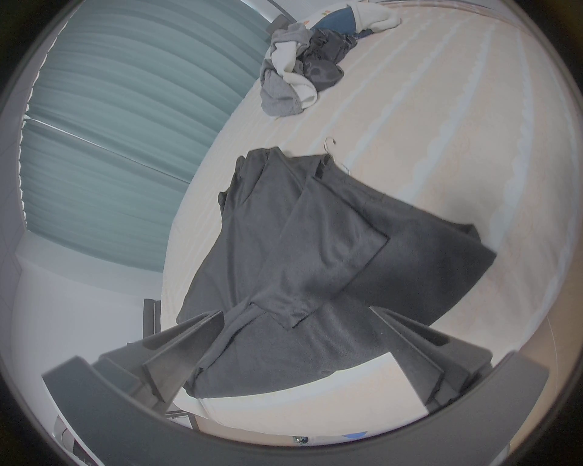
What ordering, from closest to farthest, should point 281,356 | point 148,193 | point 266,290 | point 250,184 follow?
point 281,356
point 266,290
point 250,184
point 148,193

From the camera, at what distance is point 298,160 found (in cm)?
20.5

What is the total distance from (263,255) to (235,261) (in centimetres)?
7.2

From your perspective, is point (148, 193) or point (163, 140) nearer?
point (163, 140)

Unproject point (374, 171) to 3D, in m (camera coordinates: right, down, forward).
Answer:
(0.084, -0.062, 0.140)

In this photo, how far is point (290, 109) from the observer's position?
270mm

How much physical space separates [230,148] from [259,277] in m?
0.529

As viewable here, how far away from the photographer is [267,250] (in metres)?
0.209

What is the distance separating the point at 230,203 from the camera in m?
0.316

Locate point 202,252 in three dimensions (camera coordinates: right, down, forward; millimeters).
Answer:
(-247, 54, 402)

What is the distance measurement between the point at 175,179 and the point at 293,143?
1619 millimetres

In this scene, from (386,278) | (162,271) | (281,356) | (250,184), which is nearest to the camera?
(386,278)

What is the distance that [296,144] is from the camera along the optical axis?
242 mm

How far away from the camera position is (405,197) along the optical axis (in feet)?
0.375

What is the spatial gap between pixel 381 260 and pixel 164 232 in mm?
2246

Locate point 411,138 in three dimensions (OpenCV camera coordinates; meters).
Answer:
(0.120, -0.095, 0.118)

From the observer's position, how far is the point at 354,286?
0.122 m

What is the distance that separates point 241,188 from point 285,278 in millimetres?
224

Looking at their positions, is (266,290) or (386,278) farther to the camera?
(266,290)

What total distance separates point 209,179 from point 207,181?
2.9 centimetres

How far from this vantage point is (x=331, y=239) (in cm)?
14.9

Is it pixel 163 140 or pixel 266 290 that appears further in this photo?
pixel 163 140

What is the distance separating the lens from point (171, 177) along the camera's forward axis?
1278mm
